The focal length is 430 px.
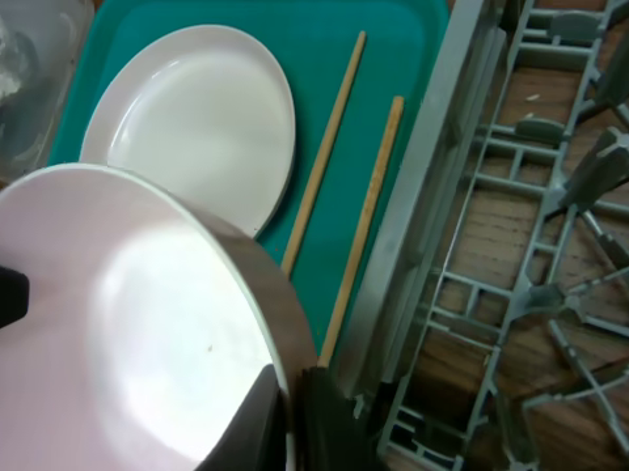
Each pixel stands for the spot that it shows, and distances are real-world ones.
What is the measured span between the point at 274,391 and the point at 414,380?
0.17m

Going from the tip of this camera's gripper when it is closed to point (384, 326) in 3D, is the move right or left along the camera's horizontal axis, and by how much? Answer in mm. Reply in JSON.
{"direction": "right", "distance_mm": 30}

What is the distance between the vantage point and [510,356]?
21.4 centimetres

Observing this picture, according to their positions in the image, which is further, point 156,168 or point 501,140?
point 156,168

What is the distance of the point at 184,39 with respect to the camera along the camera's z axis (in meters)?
0.30

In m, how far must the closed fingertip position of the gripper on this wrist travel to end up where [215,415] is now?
0.05

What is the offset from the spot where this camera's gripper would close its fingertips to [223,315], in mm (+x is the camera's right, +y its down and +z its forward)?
(-24, -9, 40)

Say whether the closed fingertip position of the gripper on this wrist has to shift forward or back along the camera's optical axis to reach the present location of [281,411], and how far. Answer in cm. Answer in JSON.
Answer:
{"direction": "back", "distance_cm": 1.9}

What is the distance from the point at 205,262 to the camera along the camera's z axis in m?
0.14

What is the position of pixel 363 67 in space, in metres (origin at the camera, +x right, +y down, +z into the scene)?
(0.030, -0.105, 0.266)

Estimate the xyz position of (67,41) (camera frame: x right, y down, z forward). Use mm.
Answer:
(-224, -176, 370)

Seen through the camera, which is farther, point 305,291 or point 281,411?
point 305,291

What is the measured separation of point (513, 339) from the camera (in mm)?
215

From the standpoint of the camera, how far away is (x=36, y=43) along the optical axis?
344 millimetres

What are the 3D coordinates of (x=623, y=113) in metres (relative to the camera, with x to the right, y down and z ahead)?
(0.140, -0.056, 0.199)

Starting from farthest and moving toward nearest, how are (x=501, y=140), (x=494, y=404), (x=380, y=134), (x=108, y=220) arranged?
(x=380, y=134) → (x=501, y=140) → (x=494, y=404) → (x=108, y=220)

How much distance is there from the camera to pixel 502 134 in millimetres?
217

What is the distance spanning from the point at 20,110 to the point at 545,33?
0.40 m

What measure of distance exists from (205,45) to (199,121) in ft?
0.18

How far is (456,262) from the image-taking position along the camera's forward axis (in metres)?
0.23

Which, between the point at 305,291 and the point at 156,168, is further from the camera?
the point at 156,168

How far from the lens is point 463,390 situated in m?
0.22

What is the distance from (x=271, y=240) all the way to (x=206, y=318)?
0.13 metres

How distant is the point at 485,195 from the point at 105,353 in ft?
0.64

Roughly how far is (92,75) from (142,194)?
0.995 feet

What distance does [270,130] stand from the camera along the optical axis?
27.8 cm

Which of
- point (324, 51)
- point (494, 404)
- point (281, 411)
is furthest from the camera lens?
point (324, 51)
